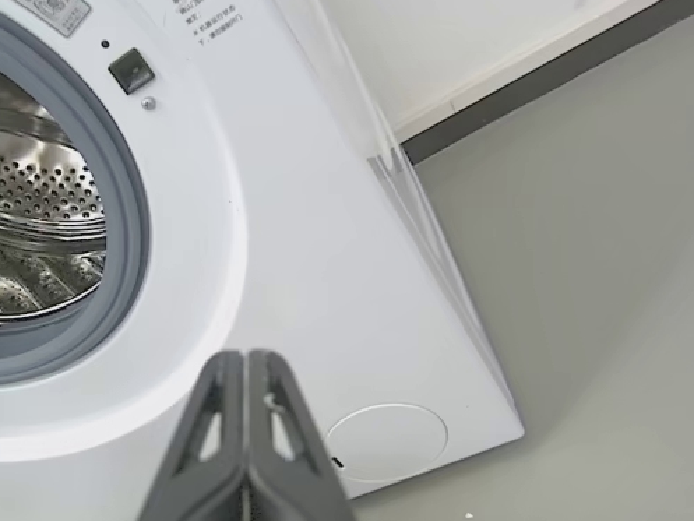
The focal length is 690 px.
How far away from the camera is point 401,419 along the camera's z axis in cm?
61.5

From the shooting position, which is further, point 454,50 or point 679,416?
point 454,50

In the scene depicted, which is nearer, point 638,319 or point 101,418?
point 101,418

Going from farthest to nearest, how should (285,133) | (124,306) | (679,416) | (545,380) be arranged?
(545,380) > (679,416) > (124,306) > (285,133)

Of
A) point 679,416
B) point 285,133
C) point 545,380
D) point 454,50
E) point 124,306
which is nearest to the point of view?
point 285,133

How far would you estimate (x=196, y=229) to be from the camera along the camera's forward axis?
0.497 metres

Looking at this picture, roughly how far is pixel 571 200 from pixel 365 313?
46.7cm

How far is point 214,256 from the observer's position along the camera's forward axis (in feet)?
1.673

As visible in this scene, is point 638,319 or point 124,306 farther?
point 638,319

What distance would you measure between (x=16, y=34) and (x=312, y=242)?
0.233 metres

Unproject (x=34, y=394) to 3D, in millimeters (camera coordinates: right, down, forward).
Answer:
(-277, 117, 571)

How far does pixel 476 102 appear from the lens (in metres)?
1.096

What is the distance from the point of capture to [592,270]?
812 millimetres

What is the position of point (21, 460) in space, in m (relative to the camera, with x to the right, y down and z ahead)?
(-0.304, 0.185, 0.594)

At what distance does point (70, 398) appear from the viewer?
1.897ft

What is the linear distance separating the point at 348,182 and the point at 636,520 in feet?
1.210

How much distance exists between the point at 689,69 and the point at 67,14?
84.2 centimetres

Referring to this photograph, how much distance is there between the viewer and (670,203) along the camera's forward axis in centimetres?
83.1

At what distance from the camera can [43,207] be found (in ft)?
2.866

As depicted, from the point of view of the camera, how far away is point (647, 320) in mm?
730

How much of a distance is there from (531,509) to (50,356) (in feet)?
1.453

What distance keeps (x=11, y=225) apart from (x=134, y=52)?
1.848 feet

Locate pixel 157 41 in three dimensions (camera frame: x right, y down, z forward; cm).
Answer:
(-11.6, -13.2, 41.9)
